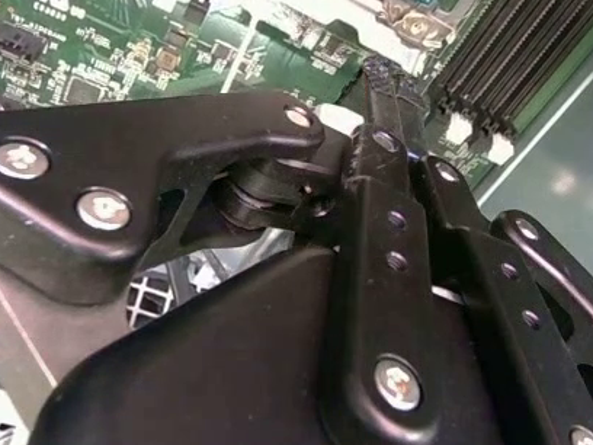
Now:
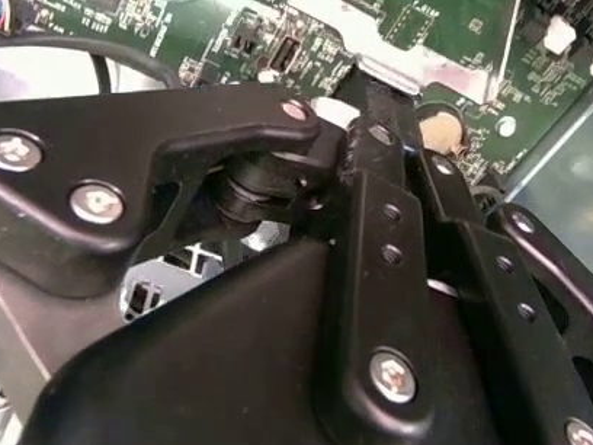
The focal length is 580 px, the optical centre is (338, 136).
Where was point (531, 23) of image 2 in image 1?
[432, 122]
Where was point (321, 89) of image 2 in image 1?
hidden
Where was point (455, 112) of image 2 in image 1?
hidden
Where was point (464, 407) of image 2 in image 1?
on the gripper
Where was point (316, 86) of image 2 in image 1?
hidden
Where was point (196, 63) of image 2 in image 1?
hidden
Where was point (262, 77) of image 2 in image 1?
hidden
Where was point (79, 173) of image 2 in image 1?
on the gripper
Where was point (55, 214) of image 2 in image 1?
on the gripper
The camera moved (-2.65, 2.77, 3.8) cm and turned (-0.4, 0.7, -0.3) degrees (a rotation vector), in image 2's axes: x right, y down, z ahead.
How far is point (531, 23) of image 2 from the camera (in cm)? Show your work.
In image 1: (432, 122)
Lens distortion: small
With the camera's turn undone = (432, 122) rotated by (0.4, -0.7, 0.3) degrees = (425, 118)
Disparity in x = 425 − 531 = -106 px
Pixels from centre = 425 − 338 = 87 px
Depth = (focal length × move right − pixels from centre × move ahead) / disparity = (580 × (-2.65) − 87 × 3.8) / (-106) = (-1537 − 330.6) / (-106) = -1867.6 / (-106) = 17.6 cm
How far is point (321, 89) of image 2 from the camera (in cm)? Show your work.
In image 1: hidden, so can't triangulate
Depth ≈ 20.5 cm
